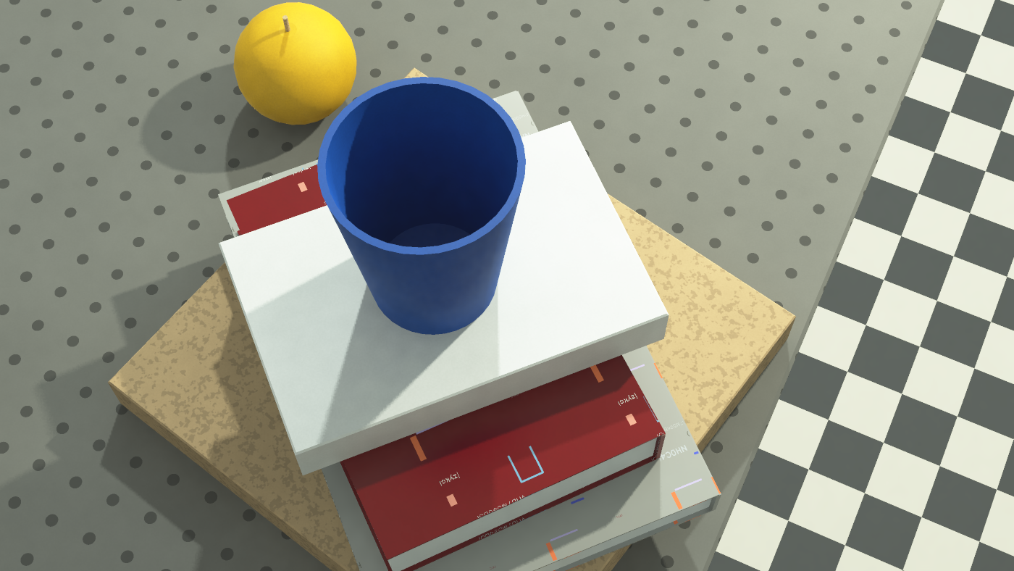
**Question:** I'm wondering whether the cup at pixel (424, 195) is less wide than 5 cm. Answer yes or no.
**Answer:** No

**Question:** Looking at this photo, what's the depth of the cup at pixel (424, 195)? No need to be exact.
**Answer:** 62 cm

**Question:** At what distance from the camera does the box at pixel (426, 381) appear? No need to be exact.
**Answer:** 61 cm

